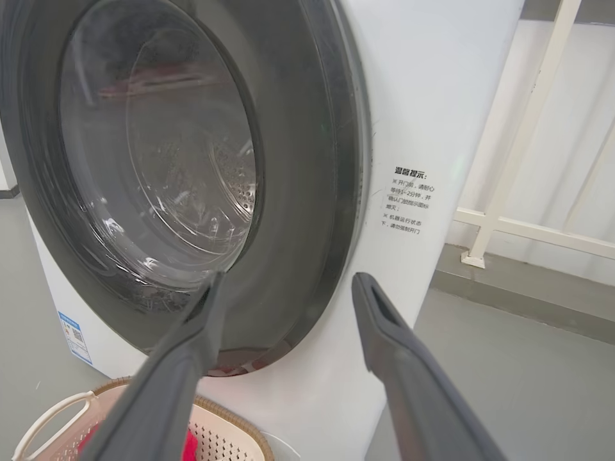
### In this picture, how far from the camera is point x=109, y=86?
357mm

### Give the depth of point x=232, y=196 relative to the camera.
348mm

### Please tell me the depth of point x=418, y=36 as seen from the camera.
212mm

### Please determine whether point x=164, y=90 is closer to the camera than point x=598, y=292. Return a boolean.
true

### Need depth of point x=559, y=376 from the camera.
784mm

